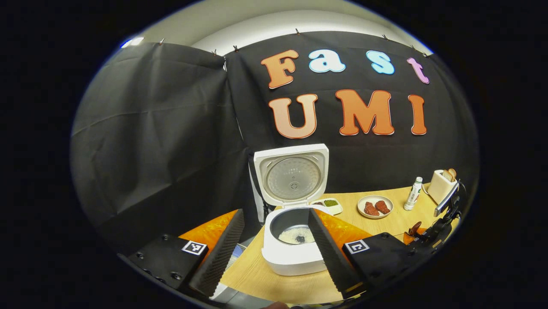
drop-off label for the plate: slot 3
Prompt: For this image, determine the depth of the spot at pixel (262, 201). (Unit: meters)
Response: 1.178 meters

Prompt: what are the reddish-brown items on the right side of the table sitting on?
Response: They're on a white plate.

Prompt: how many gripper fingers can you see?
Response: Two gripper fingers are visible.

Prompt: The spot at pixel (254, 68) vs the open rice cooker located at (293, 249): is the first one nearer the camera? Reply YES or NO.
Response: NO

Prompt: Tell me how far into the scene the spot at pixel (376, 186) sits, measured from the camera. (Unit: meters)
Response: 0.698 meters

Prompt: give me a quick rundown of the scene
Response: A white rice cooker with its lid up sits on a light wooden table, with a plate of reddish-brown items, a white bottle and a few other things to its right. Black cloth hangs behind the table with colourful letters reading "Fast UMI". Two orange and black gripper fingers reach in from the bottom of the view.

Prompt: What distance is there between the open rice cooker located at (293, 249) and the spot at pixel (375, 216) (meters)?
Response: 0.444 meters

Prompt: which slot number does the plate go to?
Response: The plate goes to slot 3.

